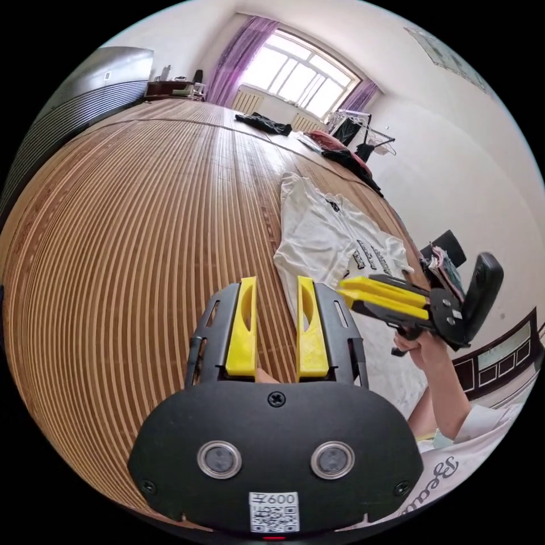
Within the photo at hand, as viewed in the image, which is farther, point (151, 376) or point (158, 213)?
point (158, 213)

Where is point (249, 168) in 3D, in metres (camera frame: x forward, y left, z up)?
(0.628, 0.116, 0.505)

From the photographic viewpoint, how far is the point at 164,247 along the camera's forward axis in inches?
12.12

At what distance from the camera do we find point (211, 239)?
37.6 cm

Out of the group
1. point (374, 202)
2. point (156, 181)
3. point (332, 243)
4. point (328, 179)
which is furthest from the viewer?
point (374, 202)

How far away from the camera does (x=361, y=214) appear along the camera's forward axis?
3.207 ft

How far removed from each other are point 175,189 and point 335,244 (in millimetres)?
587

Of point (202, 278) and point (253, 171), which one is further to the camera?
point (253, 171)

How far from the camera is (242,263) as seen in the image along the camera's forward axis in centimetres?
38.3

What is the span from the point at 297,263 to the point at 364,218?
2.867ft

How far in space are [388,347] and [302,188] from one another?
785mm

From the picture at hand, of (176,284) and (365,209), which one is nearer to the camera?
(176,284)

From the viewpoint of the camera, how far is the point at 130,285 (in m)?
0.24

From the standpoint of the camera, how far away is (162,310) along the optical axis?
254 mm

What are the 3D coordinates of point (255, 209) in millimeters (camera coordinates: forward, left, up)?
(504, 66, 230)

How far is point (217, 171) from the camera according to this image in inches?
20.38

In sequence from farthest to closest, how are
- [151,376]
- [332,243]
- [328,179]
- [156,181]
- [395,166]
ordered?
1. [395,166]
2. [328,179]
3. [332,243]
4. [156,181]
5. [151,376]

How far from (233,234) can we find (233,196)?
177mm

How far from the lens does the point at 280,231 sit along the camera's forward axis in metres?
0.51

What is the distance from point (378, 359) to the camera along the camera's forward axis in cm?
42.8

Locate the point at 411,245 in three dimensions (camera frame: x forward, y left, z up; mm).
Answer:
(1412, -1558, 382)

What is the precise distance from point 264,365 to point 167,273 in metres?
0.27

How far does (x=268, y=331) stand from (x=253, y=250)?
0.698 feet
